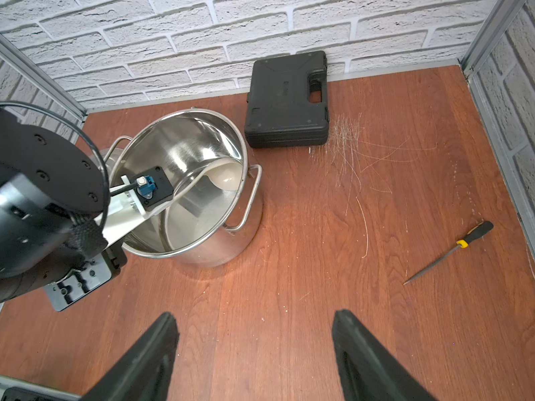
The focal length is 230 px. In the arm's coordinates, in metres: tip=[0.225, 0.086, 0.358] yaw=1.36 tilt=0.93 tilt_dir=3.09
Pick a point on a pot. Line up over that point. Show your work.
Pot: pixel (211, 250)
Going straight down, the gripper lands at: (298, 316)
Error right in the picture ≈ -0.129 m
Error up in the picture ≈ 0.090 m
Picture right, in the arm's axes = (cos(yaw), sin(yaw)) = (cos(1.36), sin(1.36)) = (0.209, 0.978)
Picture up, in the arm's axes = (-sin(yaw), cos(yaw)) = (-0.978, 0.209)
Move = error right * picture right + error up * picture up = -0.129 * (0.209, 0.978) + 0.090 * (-0.978, 0.209) = (-0.115, -0.107) m
Target = tip + move = (0.225, 0.086) + (-0.115, -0.107) = (0.110, -0.021) m
Length of the move = sqrt((-0.115)^2 + (-0.107)^2) = 0.157 m
Lined up to begin with (within 0.02 m)? 0.157 >= 0.02, so no
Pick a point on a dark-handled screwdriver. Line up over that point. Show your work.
Dark-handled screwdriver: pixel (450, 252)
Going straight down, the gripper lands at: (298, 316)
Error right in the picture ≈ 0.267 m
Error up in the picture ≈ 0.096 m
Picture right, in the arm's axes = (cos(yaw), sin(yaw)) = (cos(1.36), sin(1.36)) = (0.209, 0.978)
Picture up, in the arm's axes = (-sin(yaw), cos(yaw)) = (-0.978, 0.209)
Move = error right * picture right + error up * picture up = 0.267 * (0.209, 0.978) + 0.096 * (-0.978, 0.209) = (-0.038, 0.281) m
Target = tip + move = (0.225, 0.086) + (-0.038, 0.281) = (0.187, 0.367) m
Length of the move = sqrt((-0.038)^2 + 0.281^2) = 0.284 m
Lined up to begin with (within 0.02 m)? 0.284 >= 0.02, so no
